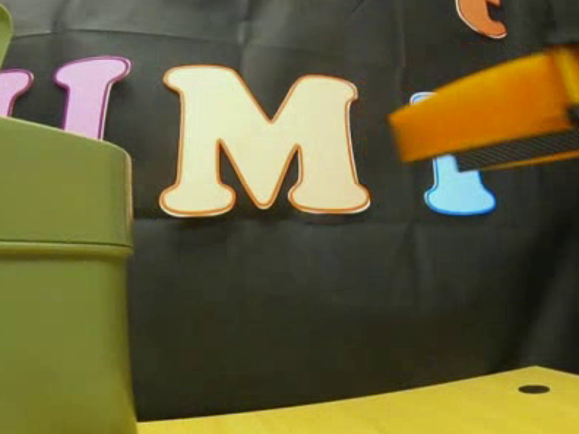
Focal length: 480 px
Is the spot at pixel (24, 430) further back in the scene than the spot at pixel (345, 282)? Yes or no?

No.

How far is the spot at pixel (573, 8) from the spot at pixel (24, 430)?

143.0 cm.

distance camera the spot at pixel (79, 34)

67.8 cm.

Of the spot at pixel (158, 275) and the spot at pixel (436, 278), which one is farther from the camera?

The spot at pixel (436, 278).

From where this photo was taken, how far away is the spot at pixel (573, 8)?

100.2 cm.

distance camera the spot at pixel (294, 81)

78.1 cm.

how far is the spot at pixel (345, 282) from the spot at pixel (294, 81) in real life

39.9 cm.

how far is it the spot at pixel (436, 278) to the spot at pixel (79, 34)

78.3 cm.

